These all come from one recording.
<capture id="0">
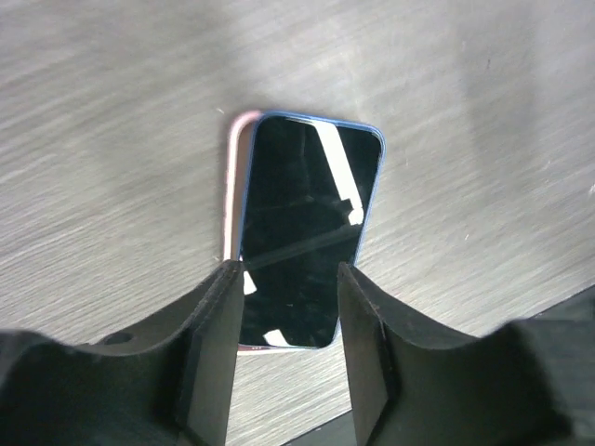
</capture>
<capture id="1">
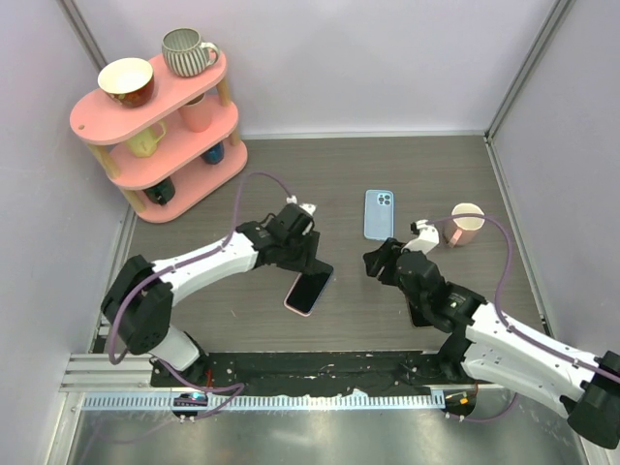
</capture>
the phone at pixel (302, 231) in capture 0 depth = 21.6 cm
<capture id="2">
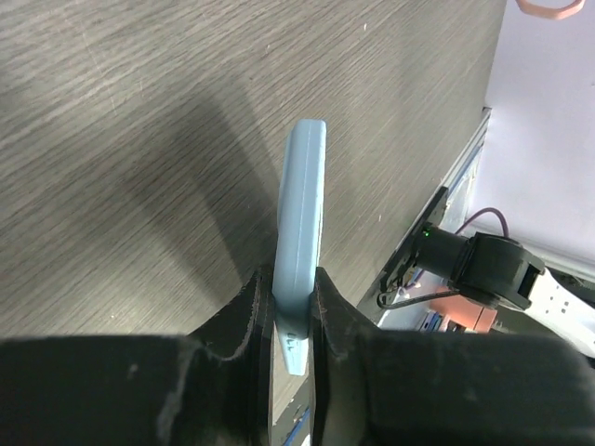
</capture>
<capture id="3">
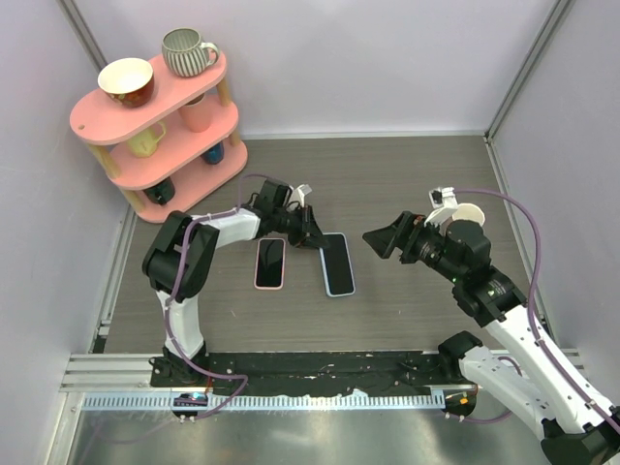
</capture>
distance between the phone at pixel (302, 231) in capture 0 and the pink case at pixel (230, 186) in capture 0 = 4.9 cm
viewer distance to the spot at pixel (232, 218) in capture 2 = 19.5 cm
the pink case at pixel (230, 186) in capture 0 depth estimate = 20.3 cm
